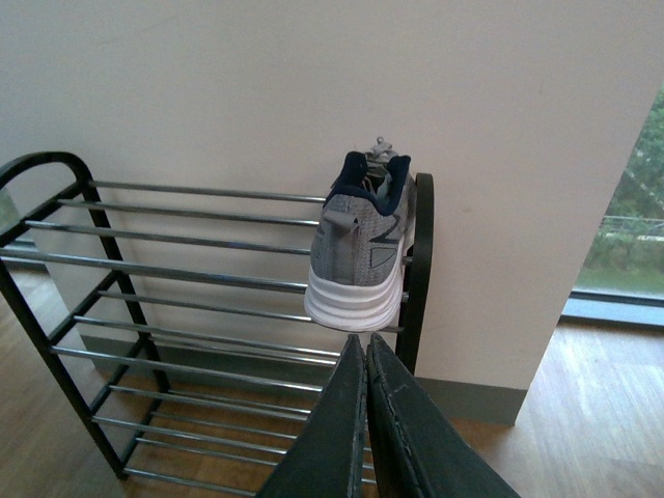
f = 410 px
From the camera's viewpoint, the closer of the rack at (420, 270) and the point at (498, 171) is the rack at (420, 270).
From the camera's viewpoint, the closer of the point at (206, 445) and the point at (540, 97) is the point at (540, 97).
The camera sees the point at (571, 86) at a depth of 44.7 cm.
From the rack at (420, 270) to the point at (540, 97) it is 26.2 cm.
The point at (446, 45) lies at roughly 44.2 cm from the camera.
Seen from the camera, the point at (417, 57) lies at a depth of 45.3 cm.
